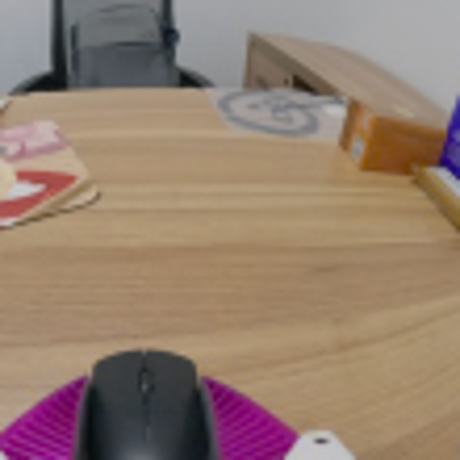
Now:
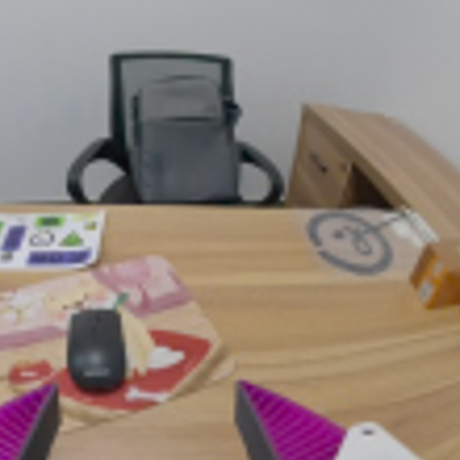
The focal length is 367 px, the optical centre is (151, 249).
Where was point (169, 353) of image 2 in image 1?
[29, 186]
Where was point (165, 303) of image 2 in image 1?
[40, 150]
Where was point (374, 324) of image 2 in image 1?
[287, 171]
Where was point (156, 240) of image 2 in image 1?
[51, 111]
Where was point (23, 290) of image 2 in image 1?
out of view
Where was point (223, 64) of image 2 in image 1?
out of view
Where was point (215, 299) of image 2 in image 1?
[95, 146]
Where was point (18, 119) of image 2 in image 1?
out of view
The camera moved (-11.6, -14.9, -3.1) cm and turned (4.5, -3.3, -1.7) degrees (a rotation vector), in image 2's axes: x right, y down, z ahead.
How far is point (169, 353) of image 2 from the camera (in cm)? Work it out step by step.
In image 1: (29, 186)
Lens distortion: too large to triangulate
Depth ≈ 38.3 cm
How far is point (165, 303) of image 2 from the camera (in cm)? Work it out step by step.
In image 1: (40, 150)
Lens distortion: too large to triangulate
Depth ≈ 44.0 cm
